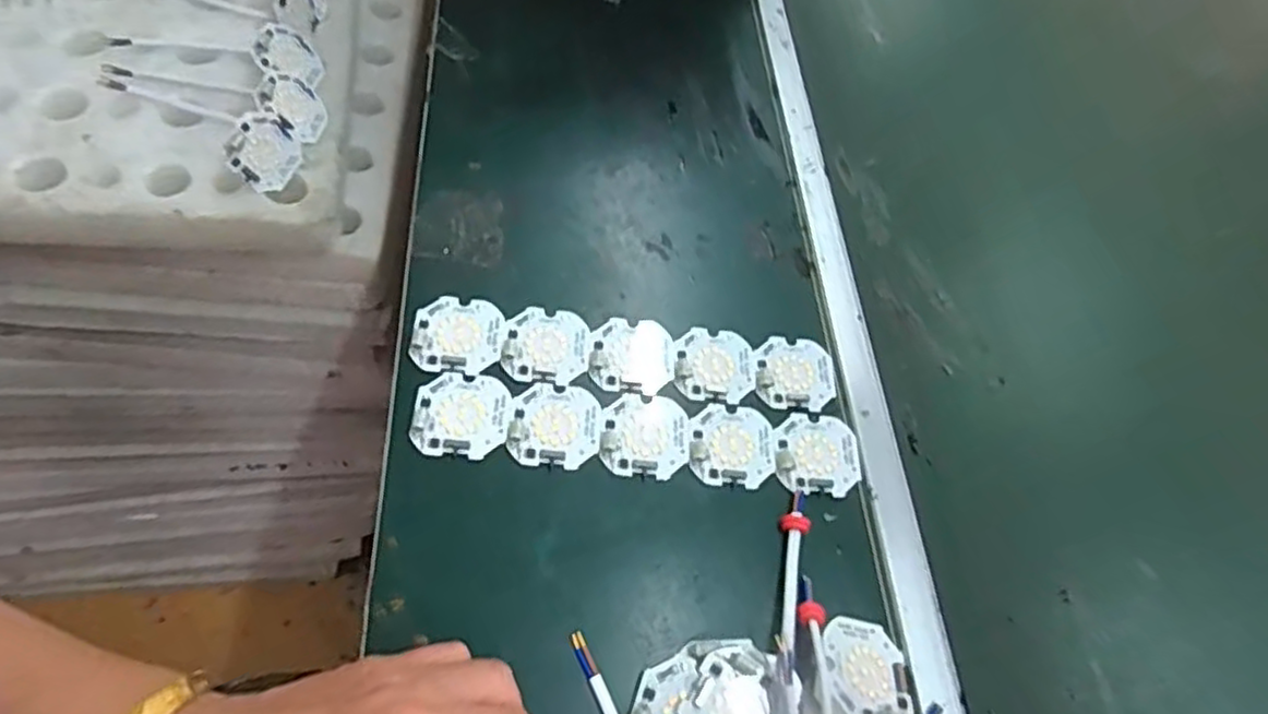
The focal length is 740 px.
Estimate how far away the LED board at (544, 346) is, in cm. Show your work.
Opposite edges: (502, 345), (588, 345)
Actual span ≈ 4.7 cm
Span in pixels = 588 - 502 = 86 px
Depth = focal length * actual span / span in pixels = 740 * 4.7 / 86 = 40.4 cm
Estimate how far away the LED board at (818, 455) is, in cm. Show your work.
Opposite edges: (776, 456), (859, 456)
Actual span ≈ 4.6 cm
Span in pixels = 859 - 776 = 83 px
Depth = focal length * actual span / span in pixels = 740 * 4.6 / 83 = 41.0 cm
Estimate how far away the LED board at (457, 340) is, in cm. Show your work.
Opposite edges: (411, 335), (503, 335)
Actual span ≈ 5.0 cm
Span in pixels = 503 - 411 = 92 px
Depth = focal length * actual span / span in pixels = 740 * 5.0 / 92 = 40.2 cm
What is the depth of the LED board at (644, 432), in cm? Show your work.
Opposite edges: (600, 437), (689, 437)
Actual span ≈ 4.7 cm
Span in pixels = 689 - 600 = 89 px
Depth = focal length * actual span / span in pixels = 740 * 4.7 / 89 = 39.1 cm
